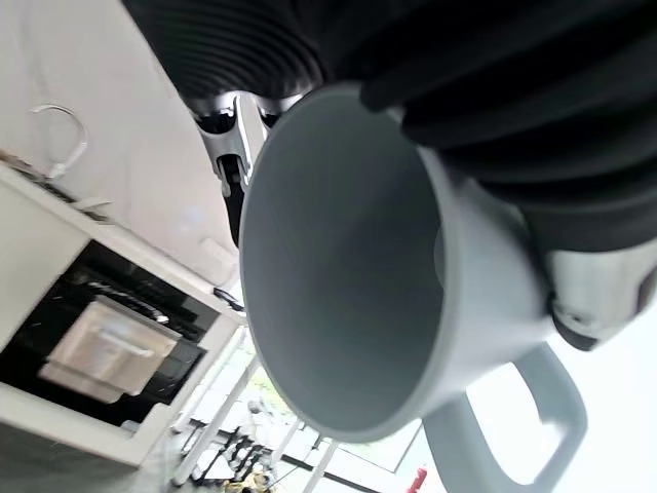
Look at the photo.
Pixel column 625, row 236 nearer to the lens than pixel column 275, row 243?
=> Yes.
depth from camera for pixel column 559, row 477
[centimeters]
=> 9 cm.
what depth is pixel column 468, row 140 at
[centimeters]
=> 6 cm.
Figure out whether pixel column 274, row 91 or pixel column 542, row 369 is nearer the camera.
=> Pixel column 274, row 91.
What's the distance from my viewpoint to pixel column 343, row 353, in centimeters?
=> 12 cm.
